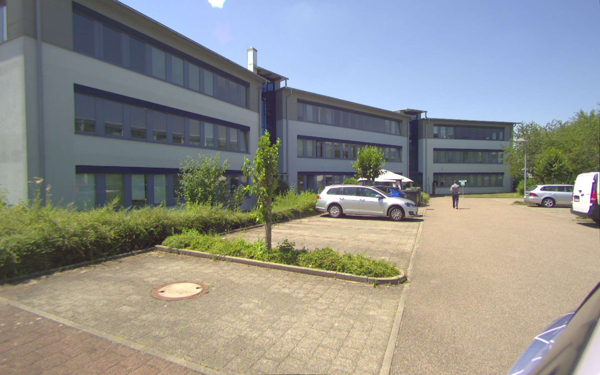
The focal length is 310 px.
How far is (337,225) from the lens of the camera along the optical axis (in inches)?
434

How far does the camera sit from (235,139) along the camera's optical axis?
2261 centimetres

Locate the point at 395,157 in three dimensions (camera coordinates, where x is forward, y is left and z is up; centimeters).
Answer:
(3835, -1229, 316)

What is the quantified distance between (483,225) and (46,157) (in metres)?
16.3

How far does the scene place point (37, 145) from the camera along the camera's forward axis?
1143cm

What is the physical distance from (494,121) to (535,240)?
43168 millimetres

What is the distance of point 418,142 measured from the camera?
41.9 m

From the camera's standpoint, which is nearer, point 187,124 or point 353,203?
point 353,203

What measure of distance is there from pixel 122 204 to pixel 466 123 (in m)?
43.4

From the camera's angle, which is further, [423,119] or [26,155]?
[423,119]

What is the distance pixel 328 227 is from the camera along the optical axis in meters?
10.7

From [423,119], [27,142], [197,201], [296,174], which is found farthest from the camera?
[423,119]

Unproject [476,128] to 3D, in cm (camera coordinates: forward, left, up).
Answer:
(4330, -2515, 747)

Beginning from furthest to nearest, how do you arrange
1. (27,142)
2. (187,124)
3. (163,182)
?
1. (187,124)
2. (163,182)
3. (27,142)

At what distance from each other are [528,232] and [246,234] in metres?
8.47

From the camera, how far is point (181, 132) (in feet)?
58.6

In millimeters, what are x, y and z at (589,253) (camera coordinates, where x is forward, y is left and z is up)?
(6604, -6246, -1420)

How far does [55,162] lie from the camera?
12.0m

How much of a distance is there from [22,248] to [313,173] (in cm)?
2530

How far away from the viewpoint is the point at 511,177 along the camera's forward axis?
4489 centimetres

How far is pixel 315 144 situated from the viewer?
29561mm

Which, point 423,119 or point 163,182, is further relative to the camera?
point 423,119

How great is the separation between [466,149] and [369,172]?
35.2 meters
